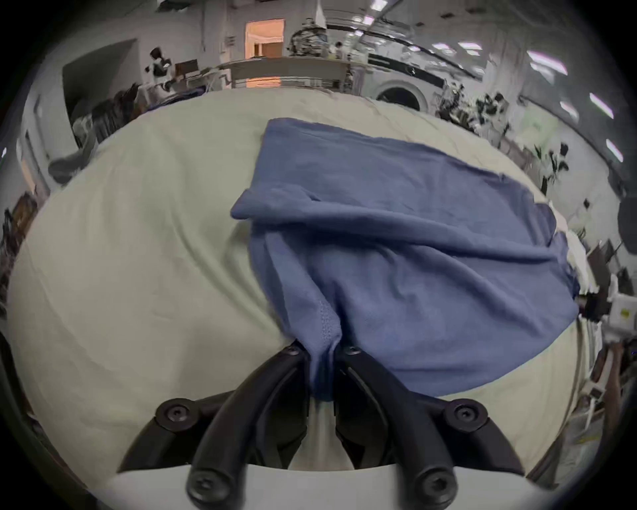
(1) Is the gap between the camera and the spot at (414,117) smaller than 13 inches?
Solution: no
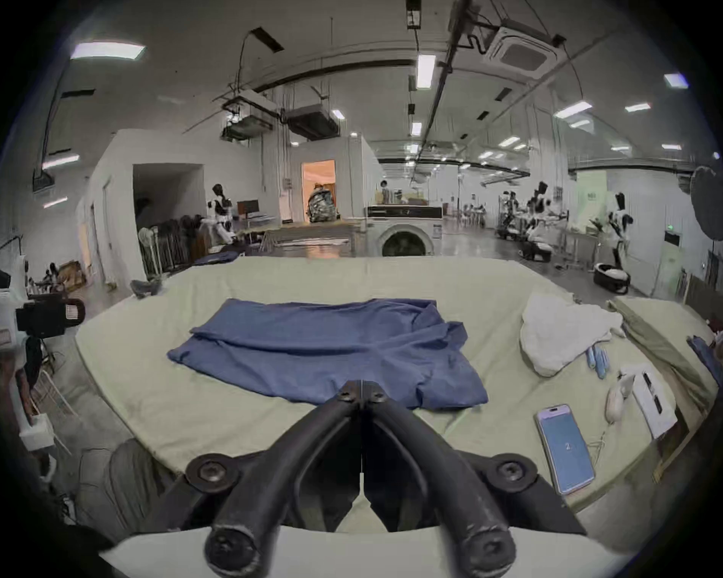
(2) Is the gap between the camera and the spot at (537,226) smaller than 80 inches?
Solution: no
